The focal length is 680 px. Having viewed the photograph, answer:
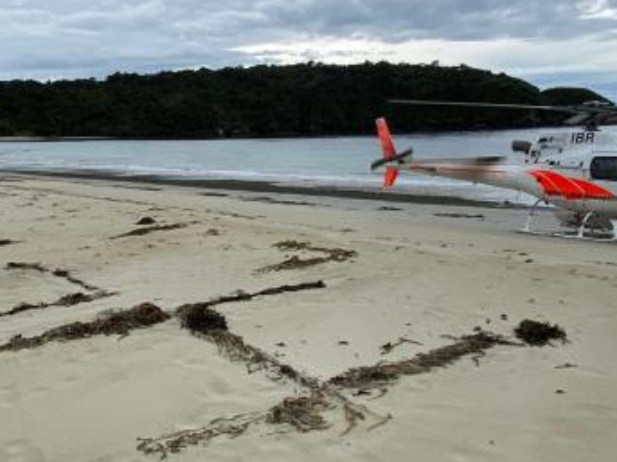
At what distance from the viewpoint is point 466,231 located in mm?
13265

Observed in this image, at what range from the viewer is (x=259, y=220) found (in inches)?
531

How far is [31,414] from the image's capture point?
3.84 metres

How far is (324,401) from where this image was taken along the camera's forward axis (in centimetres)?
417

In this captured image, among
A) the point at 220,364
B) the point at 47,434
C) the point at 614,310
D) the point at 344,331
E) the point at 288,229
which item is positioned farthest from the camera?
the point at 288,229

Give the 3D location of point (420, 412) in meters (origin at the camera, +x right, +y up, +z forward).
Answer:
(0.66, -1.09, 4.10)

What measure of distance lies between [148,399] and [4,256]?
5368mm

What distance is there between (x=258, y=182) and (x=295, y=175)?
4273 mm

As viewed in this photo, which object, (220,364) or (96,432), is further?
(220,364)

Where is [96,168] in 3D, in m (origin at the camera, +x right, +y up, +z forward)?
(-11.66, 3.47, 36.72)

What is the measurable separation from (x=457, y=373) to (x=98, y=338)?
2745mm

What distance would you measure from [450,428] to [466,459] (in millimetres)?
347

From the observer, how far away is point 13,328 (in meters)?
5.50

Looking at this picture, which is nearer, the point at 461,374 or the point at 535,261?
the point at 461,374

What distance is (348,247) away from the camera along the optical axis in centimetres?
971

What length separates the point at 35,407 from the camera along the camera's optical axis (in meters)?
3.95

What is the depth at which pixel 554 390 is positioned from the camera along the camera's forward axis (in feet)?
14.9

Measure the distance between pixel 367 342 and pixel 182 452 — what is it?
7.38ft

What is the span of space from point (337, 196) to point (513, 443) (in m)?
17.4

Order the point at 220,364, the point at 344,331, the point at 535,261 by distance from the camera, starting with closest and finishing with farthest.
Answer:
the point at 220,364 < the point at 344,331 < the point at 535,261

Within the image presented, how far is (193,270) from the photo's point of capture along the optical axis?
26.1 ft

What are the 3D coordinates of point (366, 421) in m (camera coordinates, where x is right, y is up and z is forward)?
(0.33, -1.10, 3.93)

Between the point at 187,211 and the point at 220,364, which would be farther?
the point at 187,211
